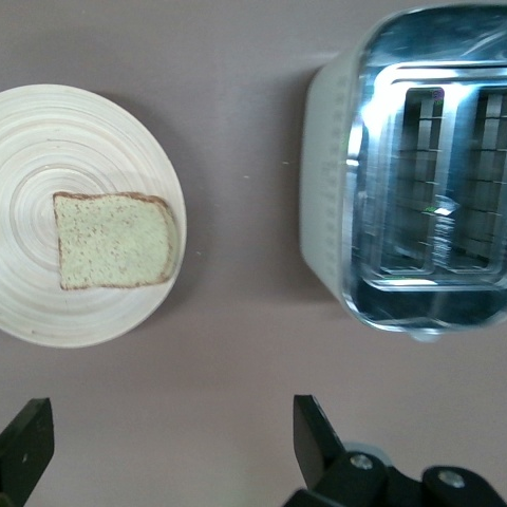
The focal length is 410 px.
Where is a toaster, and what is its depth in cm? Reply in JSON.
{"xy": [416, 201], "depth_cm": 33.1}
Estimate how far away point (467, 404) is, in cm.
55.0
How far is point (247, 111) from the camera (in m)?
0.465
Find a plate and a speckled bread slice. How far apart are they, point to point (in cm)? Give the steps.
Plate: at (34, 142), depth ≈ 46.2 cm
Speckled bread slice: at (118, 240), depth ≈ 47.1 cm
Offset in the image plane ≈ 14.6 cm
Depth offset = 47.1 − 46.2 = 0.9 cm
Distance = √(offset in the image plane² + depth offset²) = √(14.6² + 0.9²) = 14.6 cm
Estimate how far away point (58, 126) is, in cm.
45.4
